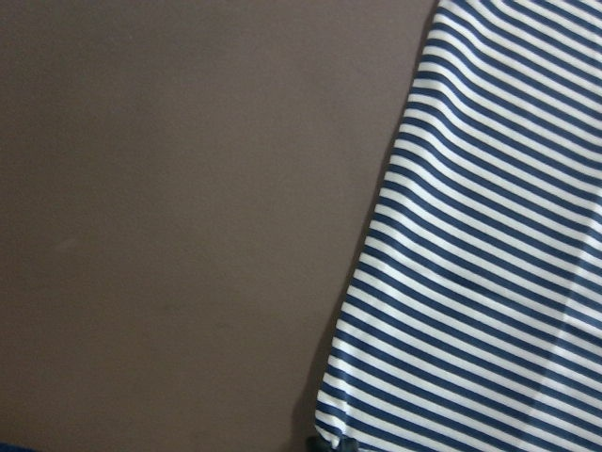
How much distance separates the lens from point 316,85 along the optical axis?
0.166 metres

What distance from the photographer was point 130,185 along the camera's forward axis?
16.2cm

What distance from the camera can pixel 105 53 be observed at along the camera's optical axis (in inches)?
6.43

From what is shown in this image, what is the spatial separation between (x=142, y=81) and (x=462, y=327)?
15.3 centimetres

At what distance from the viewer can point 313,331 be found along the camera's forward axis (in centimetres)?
16.3

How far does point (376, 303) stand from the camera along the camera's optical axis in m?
0.165

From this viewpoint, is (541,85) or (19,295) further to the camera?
(541,85)

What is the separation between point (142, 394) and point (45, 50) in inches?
5.20

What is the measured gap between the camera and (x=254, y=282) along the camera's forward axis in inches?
6.41

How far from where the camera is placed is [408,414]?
16.5 centimetres

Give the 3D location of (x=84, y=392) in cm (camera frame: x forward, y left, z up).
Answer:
(15.8, 7.9, -5.9)

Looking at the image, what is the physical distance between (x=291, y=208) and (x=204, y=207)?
0.106ft

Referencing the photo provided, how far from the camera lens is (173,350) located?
0.161 meters

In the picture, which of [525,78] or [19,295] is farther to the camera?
[525,78]

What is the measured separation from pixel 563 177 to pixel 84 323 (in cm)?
19.5

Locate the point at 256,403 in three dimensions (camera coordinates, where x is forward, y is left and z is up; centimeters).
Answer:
(16.1, 1.7, -6.4)

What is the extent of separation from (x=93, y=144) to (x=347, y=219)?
0.323 feet

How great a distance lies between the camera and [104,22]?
0.537ft

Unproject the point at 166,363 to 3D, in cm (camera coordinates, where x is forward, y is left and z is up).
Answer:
(16.0, 5.0, -5.0)

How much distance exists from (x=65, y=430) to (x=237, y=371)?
65 mm
